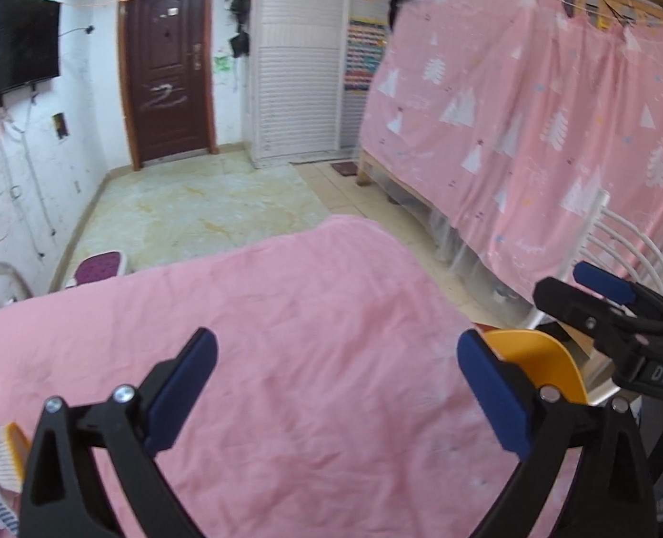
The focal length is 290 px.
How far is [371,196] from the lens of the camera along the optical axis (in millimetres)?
2056

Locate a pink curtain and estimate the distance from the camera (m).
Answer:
(547, 111), 0.848 m

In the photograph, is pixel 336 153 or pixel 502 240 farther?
pixel 336 153

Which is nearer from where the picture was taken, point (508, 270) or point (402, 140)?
point (508, 270)

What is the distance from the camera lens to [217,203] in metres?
1.882

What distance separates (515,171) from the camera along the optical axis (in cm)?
101.7

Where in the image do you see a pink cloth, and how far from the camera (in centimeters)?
(261, 334), 24.3 centimeters

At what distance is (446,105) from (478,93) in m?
0.212

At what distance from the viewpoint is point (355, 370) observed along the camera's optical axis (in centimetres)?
22.1

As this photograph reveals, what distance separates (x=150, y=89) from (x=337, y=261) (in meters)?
2.839

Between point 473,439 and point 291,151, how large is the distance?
2528 mm

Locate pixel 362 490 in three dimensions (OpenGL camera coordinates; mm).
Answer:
(19, -143, -148)

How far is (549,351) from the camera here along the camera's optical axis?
14.80 inches

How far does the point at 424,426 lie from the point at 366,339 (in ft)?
0.295

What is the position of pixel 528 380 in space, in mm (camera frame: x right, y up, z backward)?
(62, -36, -72)

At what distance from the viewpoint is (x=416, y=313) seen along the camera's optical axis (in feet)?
0.873

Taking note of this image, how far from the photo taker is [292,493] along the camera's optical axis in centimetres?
14.5

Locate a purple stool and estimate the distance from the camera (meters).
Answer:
[99, 268], 1.141 meters

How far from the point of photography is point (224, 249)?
4.991 ft
